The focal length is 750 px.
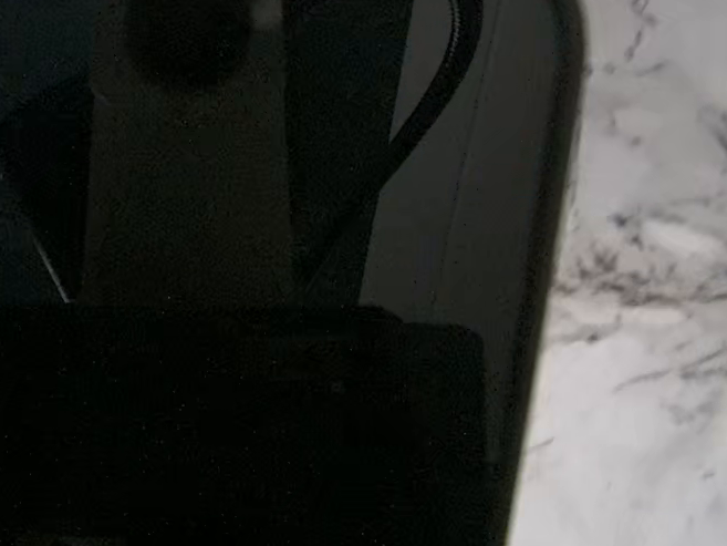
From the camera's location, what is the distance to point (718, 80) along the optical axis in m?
0.197

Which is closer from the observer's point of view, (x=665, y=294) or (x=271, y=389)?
(x=271, y=389)

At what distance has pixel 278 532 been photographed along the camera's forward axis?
0.271 feet

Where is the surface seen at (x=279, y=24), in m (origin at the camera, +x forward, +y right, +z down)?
(0.068, -0.008, -0.021)

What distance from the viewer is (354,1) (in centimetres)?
6.9

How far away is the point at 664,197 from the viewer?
19.8cm

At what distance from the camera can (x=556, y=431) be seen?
0.658 ft

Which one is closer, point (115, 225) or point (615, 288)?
point (115, 225)

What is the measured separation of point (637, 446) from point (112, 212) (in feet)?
0.557

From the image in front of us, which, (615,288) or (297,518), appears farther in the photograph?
(615,288)

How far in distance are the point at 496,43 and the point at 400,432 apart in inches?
1.49

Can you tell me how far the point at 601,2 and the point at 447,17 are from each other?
0.419 ft

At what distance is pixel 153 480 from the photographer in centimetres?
7.8

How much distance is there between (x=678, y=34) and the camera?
192 mm

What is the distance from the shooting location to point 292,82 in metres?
0.070

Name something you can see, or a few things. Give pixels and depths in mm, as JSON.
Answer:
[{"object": "phone", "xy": [196, 346], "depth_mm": 75}]

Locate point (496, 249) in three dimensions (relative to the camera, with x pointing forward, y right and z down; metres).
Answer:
(0.079, 0.012, -0.002)
